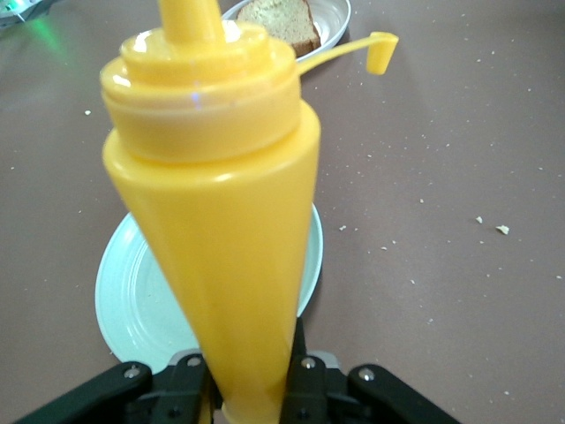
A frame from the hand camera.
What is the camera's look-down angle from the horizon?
55 deg
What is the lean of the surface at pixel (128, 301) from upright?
58 deg
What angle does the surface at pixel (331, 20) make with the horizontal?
6 deg
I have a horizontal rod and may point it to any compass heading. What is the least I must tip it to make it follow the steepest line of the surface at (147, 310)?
13 deg
